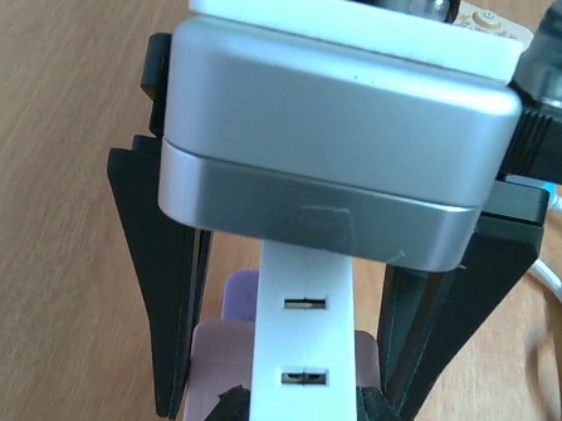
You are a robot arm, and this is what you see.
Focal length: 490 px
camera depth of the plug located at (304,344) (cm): 8.1
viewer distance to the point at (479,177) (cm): 7.9
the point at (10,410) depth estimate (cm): 21.0
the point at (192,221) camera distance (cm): 8.8
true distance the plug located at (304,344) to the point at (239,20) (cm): 5.3
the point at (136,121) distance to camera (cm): 30.1
